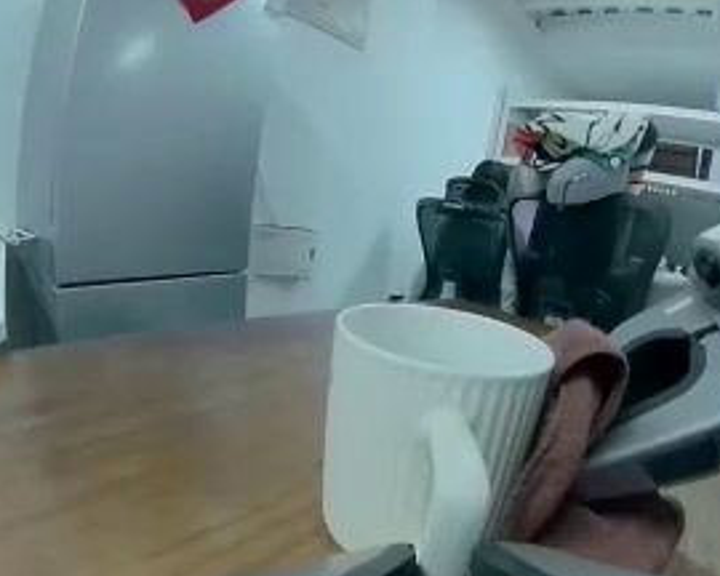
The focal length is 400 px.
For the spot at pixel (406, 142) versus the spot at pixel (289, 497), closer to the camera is the spot at pixel (289, 497).
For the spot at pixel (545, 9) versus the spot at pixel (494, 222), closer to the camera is the spot at pixel (494, 222).
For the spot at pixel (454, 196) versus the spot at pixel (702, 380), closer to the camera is the spot at pixel (702, 380).
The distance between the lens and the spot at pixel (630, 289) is 0.96 m.
